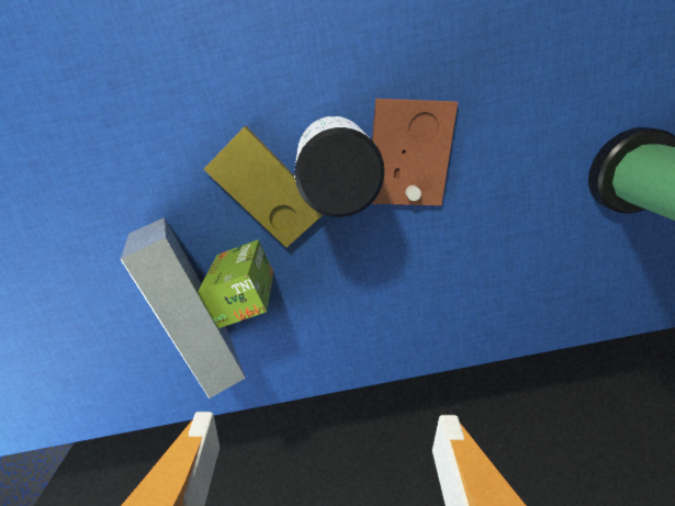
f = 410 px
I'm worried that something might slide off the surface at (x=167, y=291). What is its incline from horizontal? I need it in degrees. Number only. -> 20
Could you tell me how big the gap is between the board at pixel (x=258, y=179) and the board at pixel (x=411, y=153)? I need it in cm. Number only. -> 5
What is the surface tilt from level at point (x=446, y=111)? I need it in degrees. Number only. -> 0
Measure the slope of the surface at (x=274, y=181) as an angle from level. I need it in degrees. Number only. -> 0
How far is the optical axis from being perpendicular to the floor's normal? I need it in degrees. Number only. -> 67
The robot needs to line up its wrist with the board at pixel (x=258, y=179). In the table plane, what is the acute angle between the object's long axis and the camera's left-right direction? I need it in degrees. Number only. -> 48
